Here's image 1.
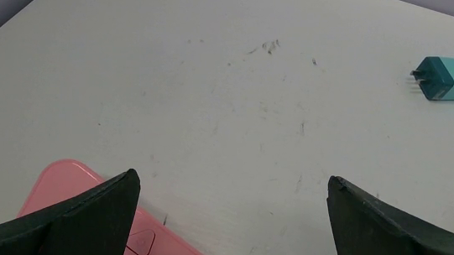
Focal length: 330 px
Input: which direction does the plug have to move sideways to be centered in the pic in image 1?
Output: left
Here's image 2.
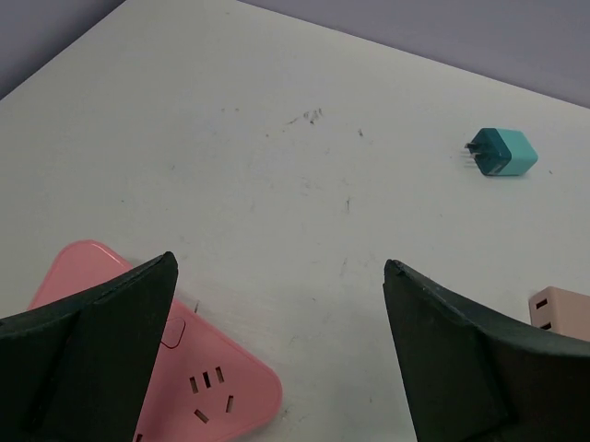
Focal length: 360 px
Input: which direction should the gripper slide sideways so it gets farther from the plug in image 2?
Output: left
